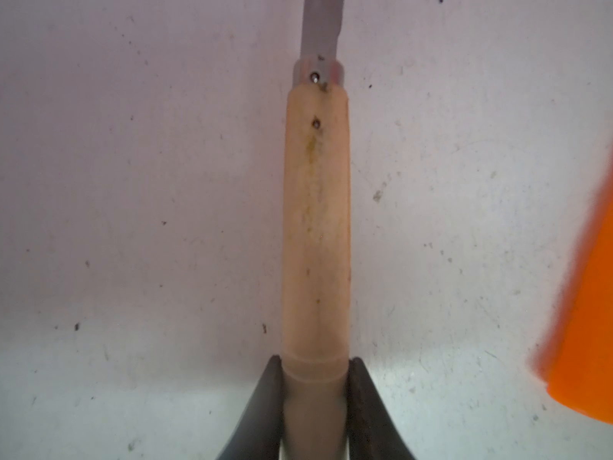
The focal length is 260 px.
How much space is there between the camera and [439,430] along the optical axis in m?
0.121

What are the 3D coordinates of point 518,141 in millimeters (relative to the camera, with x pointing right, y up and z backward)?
(100, 39, -118)

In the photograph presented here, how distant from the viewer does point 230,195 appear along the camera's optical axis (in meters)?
0.114

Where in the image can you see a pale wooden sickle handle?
(316, 222)

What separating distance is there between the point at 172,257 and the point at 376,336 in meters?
0.097

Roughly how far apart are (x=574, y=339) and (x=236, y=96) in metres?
0.186

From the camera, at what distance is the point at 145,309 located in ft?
0.374

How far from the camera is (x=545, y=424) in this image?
0.403 feet

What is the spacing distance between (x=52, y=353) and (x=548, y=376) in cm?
22.6

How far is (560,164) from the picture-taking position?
0.391 feet

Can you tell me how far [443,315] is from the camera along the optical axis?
0.392ft

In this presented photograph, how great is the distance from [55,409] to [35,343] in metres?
0.028

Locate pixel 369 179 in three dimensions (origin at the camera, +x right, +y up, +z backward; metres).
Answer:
(0.029, 0.021, -0.116)

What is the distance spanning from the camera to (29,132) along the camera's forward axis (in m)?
0.109

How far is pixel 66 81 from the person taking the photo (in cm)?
11.0
